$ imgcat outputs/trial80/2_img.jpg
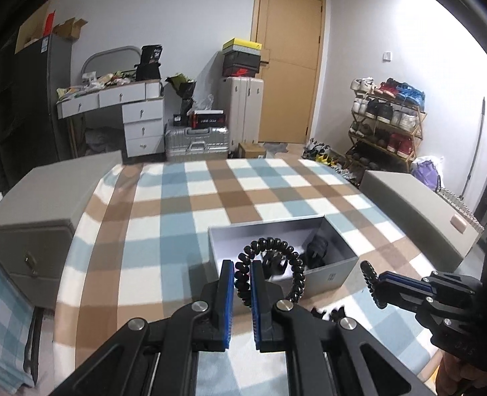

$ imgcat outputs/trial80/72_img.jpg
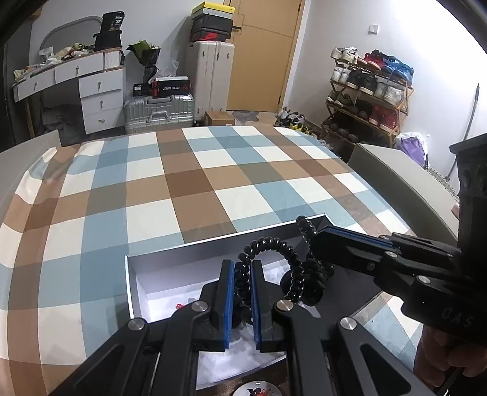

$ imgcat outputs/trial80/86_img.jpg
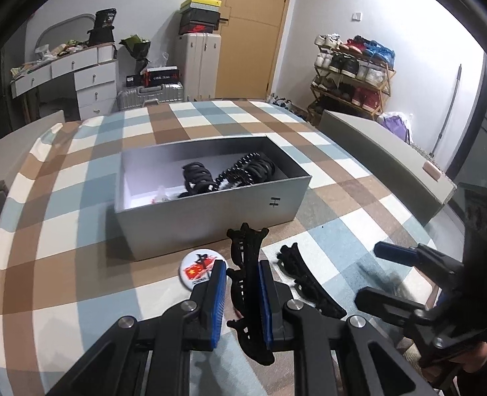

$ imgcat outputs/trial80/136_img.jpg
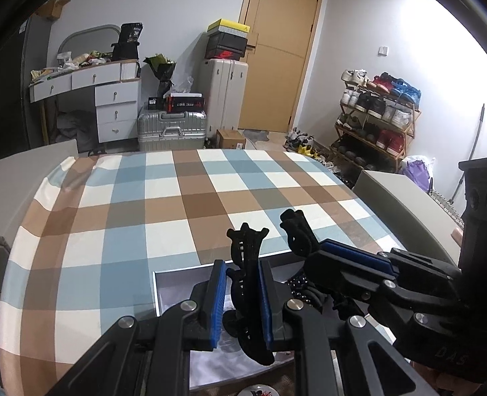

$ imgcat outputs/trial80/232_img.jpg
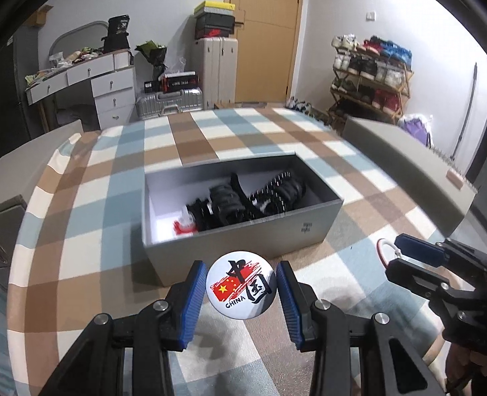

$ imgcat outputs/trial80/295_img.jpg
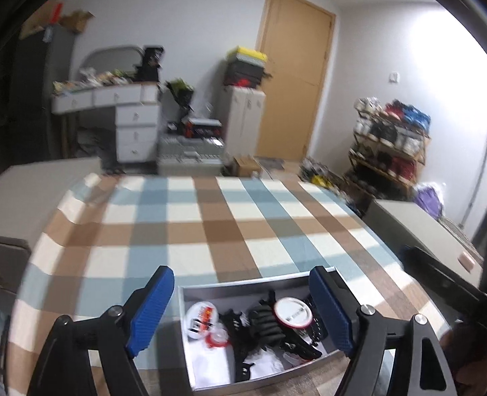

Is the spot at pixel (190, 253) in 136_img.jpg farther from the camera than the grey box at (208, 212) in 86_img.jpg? Yes
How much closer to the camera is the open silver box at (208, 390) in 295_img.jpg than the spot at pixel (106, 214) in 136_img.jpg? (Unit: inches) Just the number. 7.1
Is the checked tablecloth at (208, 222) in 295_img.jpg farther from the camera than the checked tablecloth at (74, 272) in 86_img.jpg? Yes
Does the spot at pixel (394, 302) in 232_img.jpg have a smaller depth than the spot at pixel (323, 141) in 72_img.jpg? Yes
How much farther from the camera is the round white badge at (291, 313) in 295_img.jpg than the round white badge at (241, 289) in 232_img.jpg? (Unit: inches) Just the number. 2.6
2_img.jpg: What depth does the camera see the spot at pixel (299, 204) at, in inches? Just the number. 17.5
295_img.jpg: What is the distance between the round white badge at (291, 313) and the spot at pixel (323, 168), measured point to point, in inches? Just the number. 82.6
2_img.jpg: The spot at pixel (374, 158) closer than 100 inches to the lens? Yes
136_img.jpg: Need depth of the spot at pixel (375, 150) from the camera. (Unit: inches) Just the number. 55.2
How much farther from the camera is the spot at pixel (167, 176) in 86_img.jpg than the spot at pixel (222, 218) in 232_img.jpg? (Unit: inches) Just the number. 1.5
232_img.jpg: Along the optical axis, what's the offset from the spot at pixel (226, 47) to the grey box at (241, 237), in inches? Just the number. -44.5
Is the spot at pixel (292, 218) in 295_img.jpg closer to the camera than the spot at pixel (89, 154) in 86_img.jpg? No
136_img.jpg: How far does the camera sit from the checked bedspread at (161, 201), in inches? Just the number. 12.6
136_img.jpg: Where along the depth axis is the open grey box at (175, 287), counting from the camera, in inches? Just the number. 6.5
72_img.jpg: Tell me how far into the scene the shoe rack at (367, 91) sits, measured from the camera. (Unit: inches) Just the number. 43.9
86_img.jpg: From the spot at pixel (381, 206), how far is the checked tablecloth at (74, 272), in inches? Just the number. 17.4
